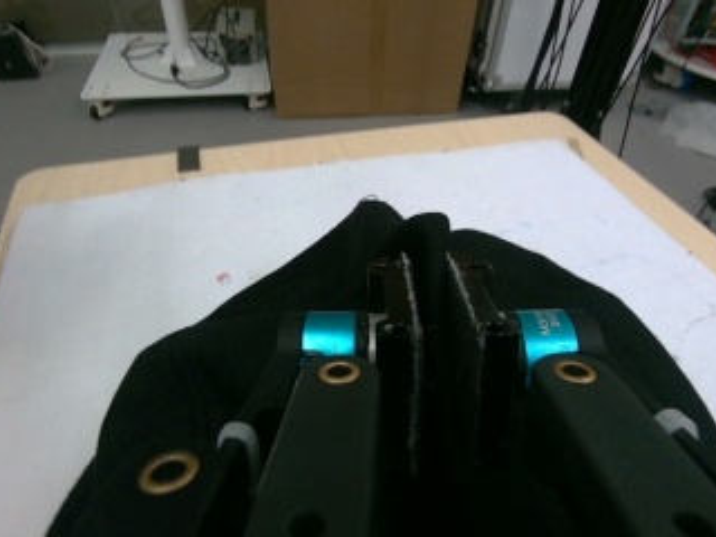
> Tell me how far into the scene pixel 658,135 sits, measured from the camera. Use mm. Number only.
1995
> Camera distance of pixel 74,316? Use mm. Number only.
318
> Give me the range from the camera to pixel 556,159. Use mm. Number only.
487
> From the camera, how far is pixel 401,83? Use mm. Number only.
1873
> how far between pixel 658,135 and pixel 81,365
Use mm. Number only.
2312
